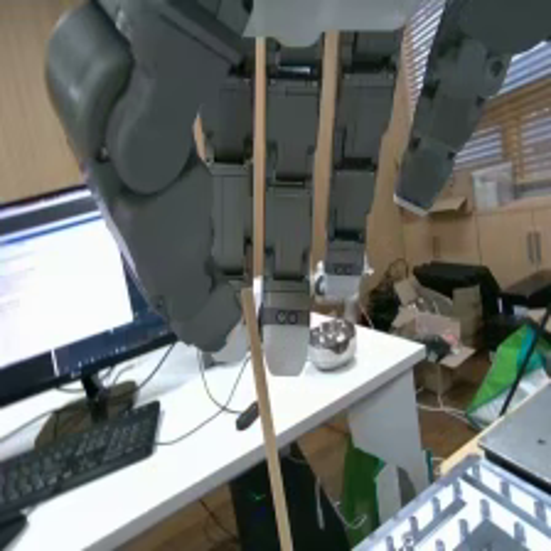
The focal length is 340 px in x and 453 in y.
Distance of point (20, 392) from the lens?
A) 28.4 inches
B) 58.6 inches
A
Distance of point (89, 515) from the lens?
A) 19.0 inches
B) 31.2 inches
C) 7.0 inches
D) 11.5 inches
A
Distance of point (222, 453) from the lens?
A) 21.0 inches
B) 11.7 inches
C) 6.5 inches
A
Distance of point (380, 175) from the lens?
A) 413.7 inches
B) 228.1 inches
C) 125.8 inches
C
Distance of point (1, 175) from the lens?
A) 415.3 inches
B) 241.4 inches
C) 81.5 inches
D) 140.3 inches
C
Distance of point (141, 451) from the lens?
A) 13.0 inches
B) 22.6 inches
B
